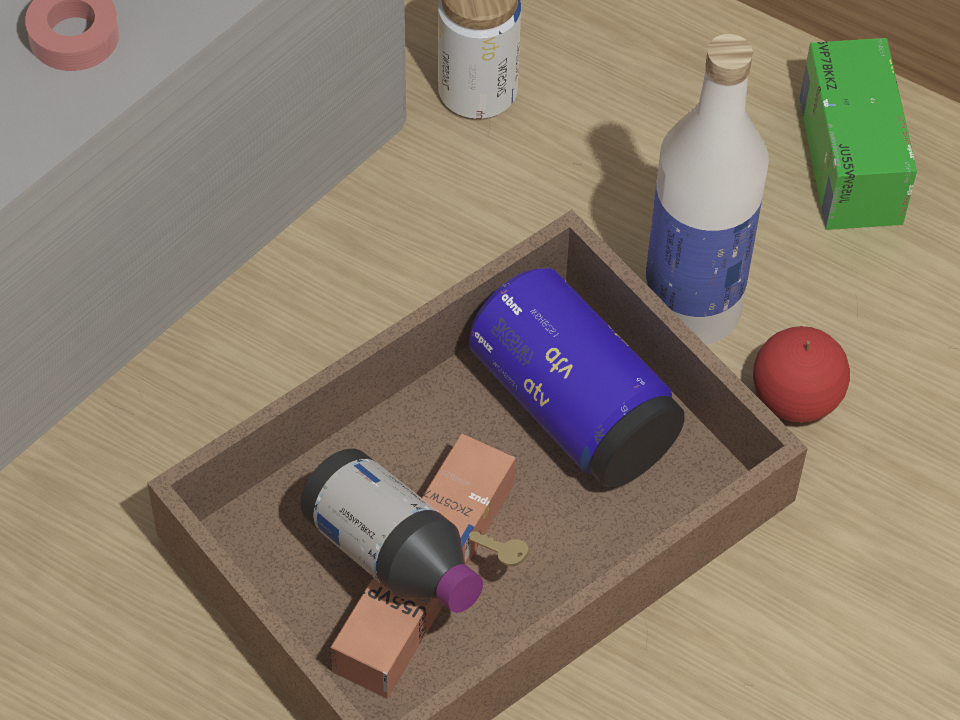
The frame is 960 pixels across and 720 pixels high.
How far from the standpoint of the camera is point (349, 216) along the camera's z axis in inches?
78.89

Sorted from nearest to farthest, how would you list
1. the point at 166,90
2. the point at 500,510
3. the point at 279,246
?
the point at 166,90, the point at 500,510, the point at 279,246

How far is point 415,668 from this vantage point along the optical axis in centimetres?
179.5

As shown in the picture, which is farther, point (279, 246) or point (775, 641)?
point (279, 246)

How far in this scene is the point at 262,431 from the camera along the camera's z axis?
71.67 inches

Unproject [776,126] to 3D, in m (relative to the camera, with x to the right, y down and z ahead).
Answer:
(0.236, -0.186, 2.057)

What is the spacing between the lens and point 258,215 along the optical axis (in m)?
1.950

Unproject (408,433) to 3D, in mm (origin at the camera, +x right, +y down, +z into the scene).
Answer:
(-52, 54, 1896)

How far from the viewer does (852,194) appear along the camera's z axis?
6.448 feet

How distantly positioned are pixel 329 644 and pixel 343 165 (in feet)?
1.329

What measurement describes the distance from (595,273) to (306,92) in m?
0.251

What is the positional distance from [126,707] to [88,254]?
313 millimetres

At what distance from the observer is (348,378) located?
184.9cm

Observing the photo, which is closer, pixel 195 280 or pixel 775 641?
pixel 775 641

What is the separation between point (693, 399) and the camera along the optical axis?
1895 millimetres

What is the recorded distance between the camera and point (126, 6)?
1763 millimetres

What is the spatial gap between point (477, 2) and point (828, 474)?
44.3 cm
